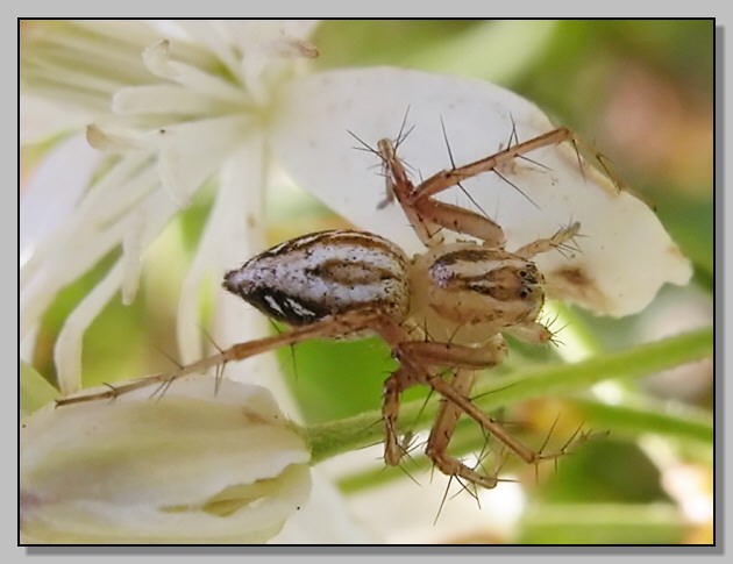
Compute the depth of the green stem seen at x=520, y=390 in camera coordinates.

5 cm

Find the distance between the flower bud and the camera.

5 cm

the depth at the lynx spider seen at x=403, y=302?

5 cm

camera to the white flower seen at x=304, y=137 distance pls

6 cm

What's the range from the camera to the spot at pixel x=243, y=164?

6 cm

What's the z-distance of the spot at pixel x=420, y=377 from the camera?

5 cm

